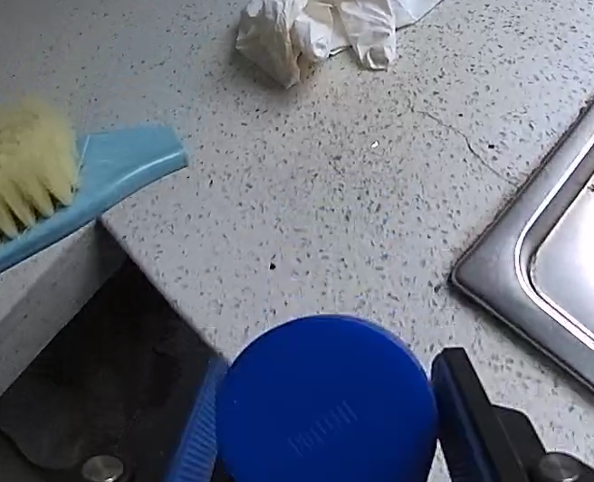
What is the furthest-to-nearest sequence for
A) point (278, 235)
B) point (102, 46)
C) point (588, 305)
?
1. point (102, 46)
2. point (278, 235)
3. point (588, 305)

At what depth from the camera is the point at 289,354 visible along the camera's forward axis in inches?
4.31

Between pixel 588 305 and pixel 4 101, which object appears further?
pixel 4 101

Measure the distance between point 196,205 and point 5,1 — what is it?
0.953ft

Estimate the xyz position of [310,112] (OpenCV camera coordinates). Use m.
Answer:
(0.006, -0.063, 0.265)

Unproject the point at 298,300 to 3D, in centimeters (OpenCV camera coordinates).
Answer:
(0.0, 2.5, 22.7)

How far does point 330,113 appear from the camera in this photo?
262 millimetres

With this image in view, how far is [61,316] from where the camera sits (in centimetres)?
29.8

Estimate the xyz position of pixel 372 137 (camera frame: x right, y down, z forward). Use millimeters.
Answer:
(35, -48, 251)

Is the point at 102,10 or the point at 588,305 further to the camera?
the point at 102,10

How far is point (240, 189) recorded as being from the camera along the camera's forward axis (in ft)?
0.837

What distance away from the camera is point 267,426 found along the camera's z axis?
0.356ft

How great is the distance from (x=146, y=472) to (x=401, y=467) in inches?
2.06

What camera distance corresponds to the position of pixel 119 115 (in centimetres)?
29.2

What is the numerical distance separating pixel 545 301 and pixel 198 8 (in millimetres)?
259

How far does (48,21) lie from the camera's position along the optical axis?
34.7 cm

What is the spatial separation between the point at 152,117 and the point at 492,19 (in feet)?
0.631

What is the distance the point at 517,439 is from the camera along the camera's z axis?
8.7 centimetres

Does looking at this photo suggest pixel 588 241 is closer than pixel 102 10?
Yes

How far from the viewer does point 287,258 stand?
0.776 feet

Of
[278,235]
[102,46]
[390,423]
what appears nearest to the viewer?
[390,423]

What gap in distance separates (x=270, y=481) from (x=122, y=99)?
0.248 meters
